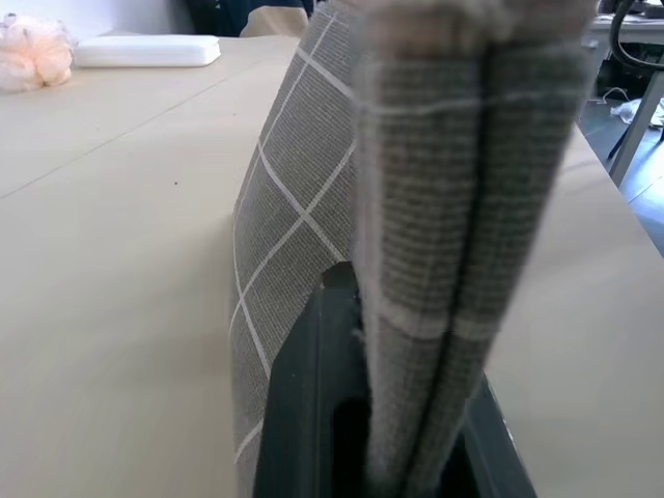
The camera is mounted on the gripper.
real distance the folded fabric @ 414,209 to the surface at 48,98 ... 553 mm
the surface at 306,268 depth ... 106 mm
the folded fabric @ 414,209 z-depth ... 53 mm
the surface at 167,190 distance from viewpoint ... 276 mm
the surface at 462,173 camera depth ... 51 mm
